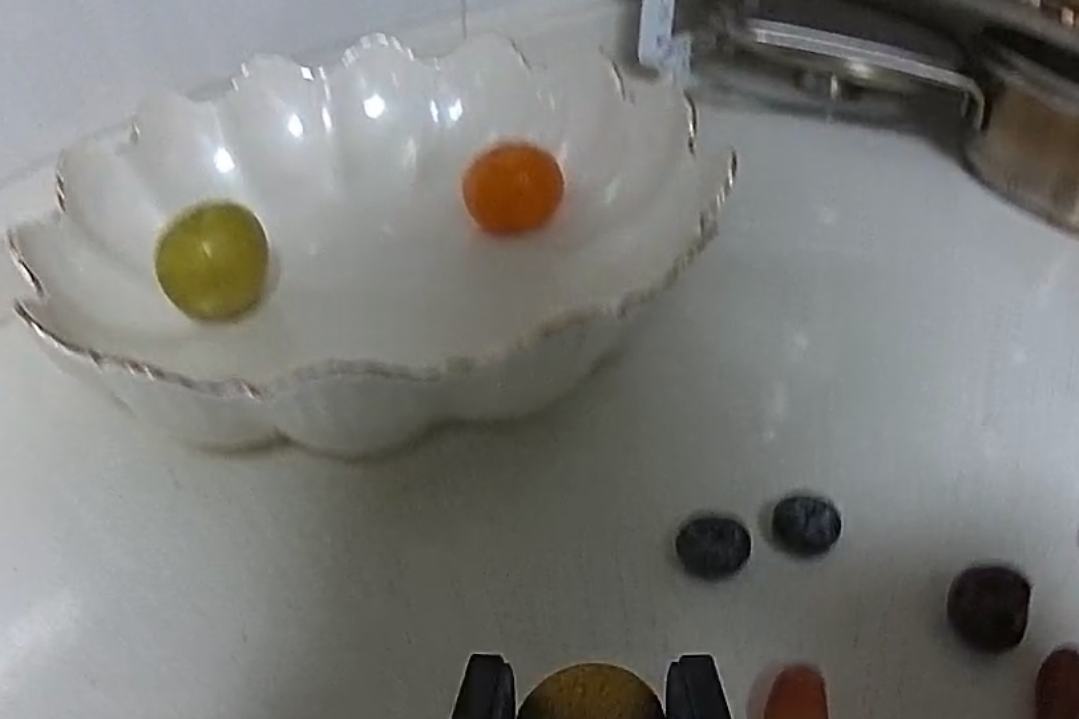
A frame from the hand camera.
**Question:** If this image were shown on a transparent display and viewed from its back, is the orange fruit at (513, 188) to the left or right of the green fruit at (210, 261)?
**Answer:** Left.

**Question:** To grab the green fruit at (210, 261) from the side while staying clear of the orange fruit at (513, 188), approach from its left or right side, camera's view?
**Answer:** Left.

